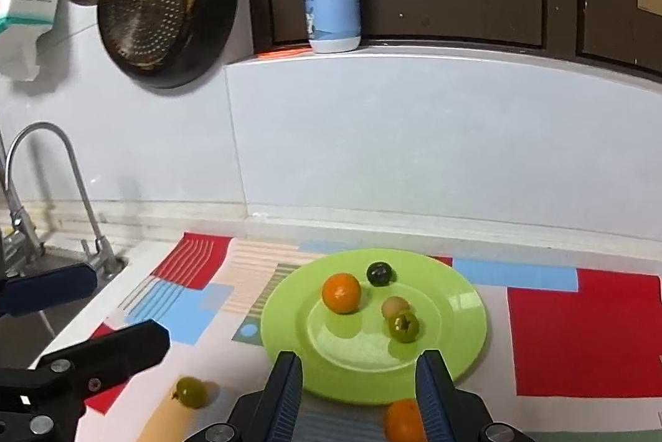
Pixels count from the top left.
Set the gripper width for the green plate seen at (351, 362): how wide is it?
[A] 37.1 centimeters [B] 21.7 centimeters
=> [B]
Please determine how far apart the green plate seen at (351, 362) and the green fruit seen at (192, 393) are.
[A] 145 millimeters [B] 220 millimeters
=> [A]
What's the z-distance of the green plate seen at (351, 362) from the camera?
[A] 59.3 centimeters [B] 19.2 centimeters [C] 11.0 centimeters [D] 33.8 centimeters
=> [D]
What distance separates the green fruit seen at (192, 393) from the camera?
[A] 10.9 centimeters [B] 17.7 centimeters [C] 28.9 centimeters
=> [C]
